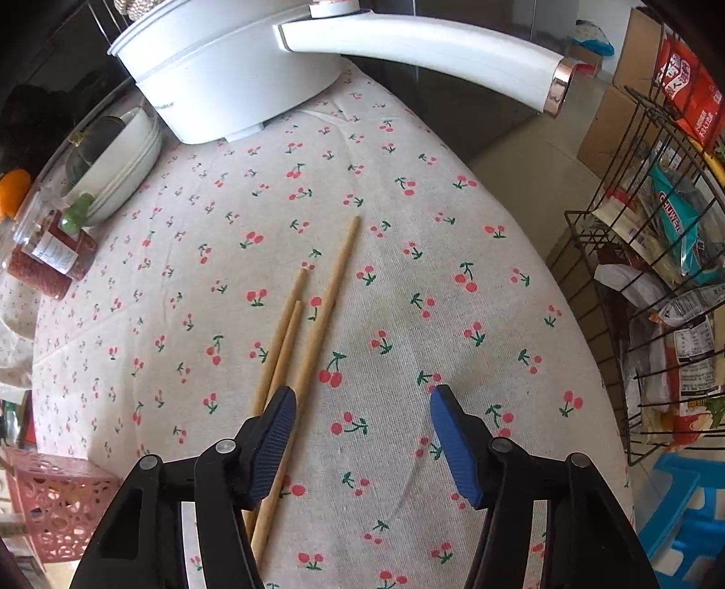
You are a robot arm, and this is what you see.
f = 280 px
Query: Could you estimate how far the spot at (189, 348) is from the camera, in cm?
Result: It's 15.1 centimetres away.
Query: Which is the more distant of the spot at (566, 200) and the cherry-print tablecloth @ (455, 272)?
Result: I think the spot at (566, 200).
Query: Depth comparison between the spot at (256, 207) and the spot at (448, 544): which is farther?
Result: Farther: the spot at (256, 207)
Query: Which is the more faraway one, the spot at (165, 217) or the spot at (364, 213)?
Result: It's the spot at (165, 217).
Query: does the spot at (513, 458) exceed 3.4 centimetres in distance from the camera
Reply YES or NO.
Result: YES.
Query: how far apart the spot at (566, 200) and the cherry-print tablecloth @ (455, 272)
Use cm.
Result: They're about 62.2 centimetres apart.
